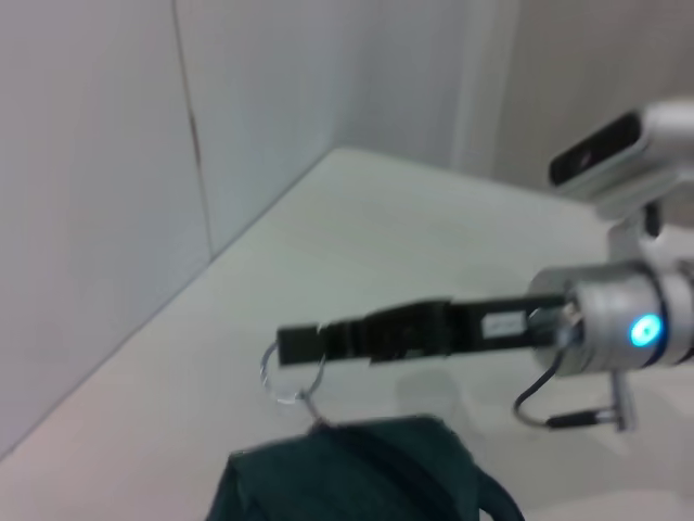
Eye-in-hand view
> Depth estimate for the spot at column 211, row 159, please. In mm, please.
roughly 574 millimeters
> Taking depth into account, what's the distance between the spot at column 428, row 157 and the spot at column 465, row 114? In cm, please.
roughly 17.1 centimeters
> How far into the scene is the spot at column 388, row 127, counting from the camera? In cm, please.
roughly 90.7 centimeters
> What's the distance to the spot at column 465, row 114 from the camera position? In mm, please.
roughly 1208 millimeters
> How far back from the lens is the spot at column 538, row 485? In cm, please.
roughly 44.9 centimeters
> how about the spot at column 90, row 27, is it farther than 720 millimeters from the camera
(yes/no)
no
